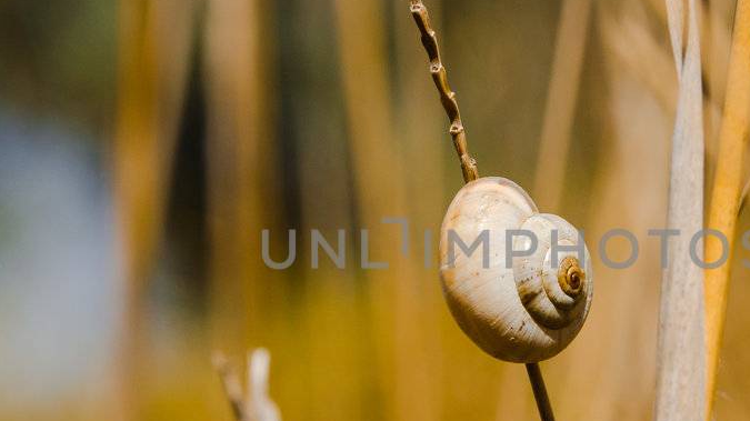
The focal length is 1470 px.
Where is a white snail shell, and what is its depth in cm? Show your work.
Pixel: (512, 272)
Opposite edges: (469, 183), (555, 356)
Span in the image = √((555 − 469)² + (356 − 183)²) = 193 px
Actual span ≈ 1.6 cm
Distance = focal length × actual span ÷ span in the image = 1470 × 1.6 ÷ 193 = 12.2 cm
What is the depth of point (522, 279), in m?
0.120
